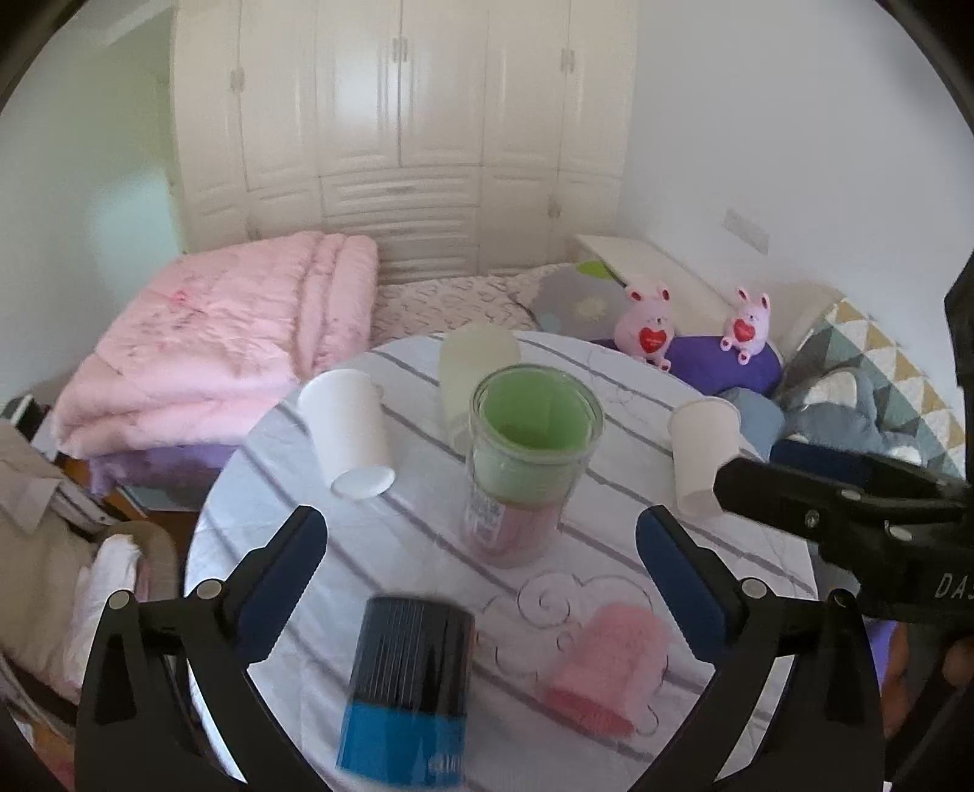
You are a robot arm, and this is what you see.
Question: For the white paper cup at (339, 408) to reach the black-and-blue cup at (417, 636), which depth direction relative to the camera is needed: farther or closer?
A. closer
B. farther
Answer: A

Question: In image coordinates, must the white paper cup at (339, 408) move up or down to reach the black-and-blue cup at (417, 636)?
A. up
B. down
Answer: B

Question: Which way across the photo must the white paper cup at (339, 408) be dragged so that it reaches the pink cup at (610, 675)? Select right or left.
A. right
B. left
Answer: A

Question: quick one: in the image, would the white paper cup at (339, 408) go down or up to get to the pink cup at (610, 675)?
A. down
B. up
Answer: A

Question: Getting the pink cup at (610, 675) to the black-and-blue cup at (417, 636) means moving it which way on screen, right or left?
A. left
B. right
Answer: A

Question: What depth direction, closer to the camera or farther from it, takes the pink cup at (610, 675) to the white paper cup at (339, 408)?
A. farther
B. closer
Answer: A

